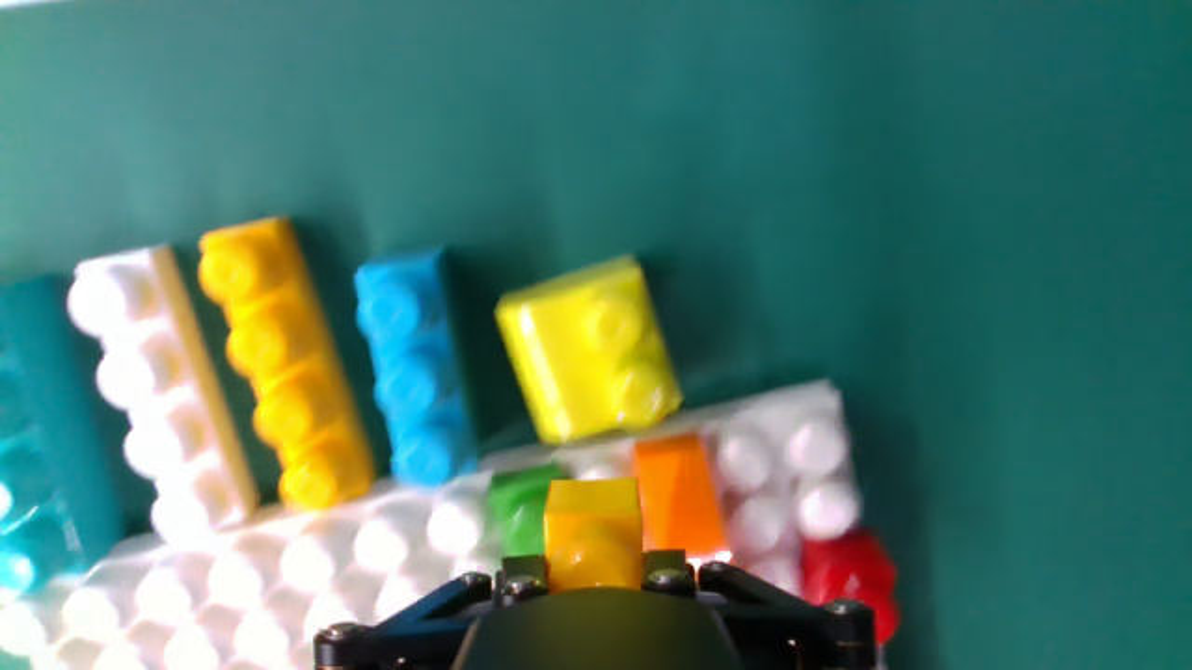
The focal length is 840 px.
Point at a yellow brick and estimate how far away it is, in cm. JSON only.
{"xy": [582, 334], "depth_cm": 34.7}
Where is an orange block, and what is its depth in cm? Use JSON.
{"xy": [680, 501], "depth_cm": 35.6}
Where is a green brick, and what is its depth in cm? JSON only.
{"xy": [518, 486], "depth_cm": 36.0}
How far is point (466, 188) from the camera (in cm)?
36.8
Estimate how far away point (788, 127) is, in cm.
36.7
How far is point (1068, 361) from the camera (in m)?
0.405
